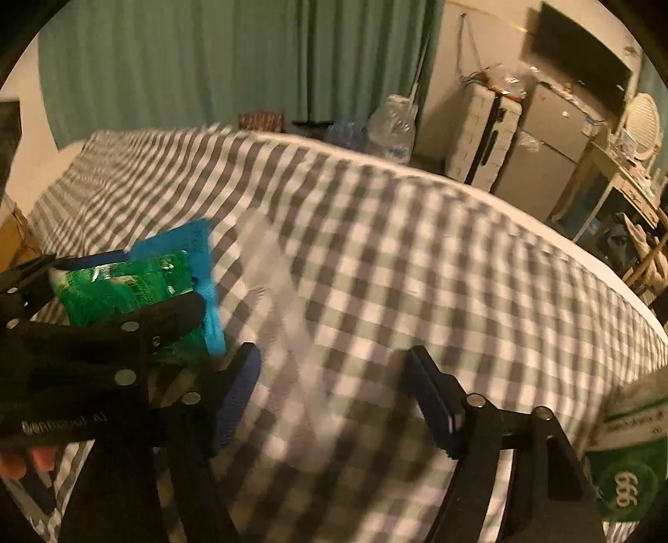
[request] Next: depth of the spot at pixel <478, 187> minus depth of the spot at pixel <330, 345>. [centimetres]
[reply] 105.3 cm
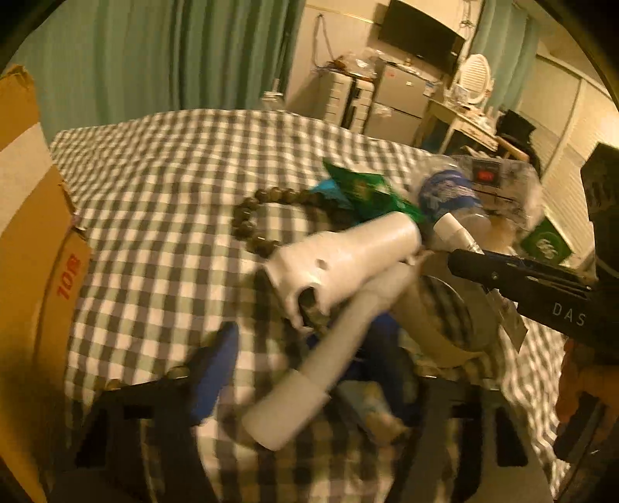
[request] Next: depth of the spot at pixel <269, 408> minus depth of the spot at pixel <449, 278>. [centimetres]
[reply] -7.0 cm
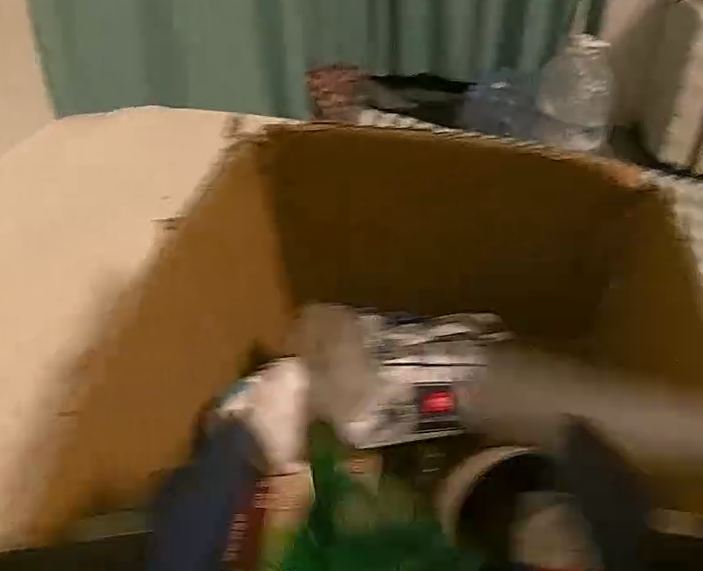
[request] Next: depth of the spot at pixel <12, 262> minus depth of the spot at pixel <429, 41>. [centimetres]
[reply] -152.0 cm
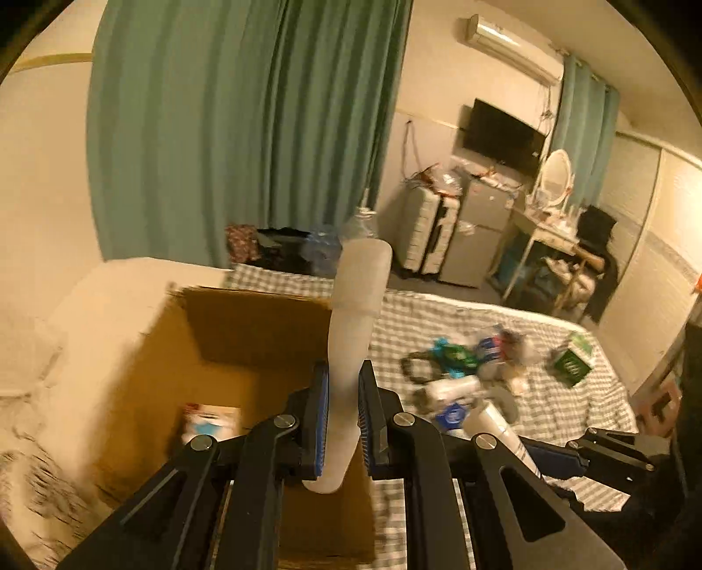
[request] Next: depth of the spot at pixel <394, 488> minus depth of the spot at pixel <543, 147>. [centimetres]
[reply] -117.2 cm
